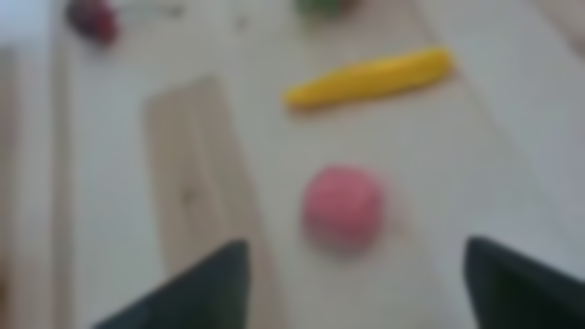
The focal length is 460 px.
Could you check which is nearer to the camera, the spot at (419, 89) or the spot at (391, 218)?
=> The spot at (391, 218)
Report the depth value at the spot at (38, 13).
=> Roughly 0.265 metres
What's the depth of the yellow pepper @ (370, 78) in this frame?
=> Roughly 0.180 metres
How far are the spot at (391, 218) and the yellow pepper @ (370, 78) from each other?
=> Roughly 0.057 metres
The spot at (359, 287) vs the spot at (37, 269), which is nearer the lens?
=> The spot at (359, 287)
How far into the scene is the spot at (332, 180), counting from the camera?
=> Roughly 0.147 metres
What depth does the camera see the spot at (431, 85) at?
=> Roughly 0.183 metres
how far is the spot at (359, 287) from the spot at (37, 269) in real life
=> Roughly 0.124 metres
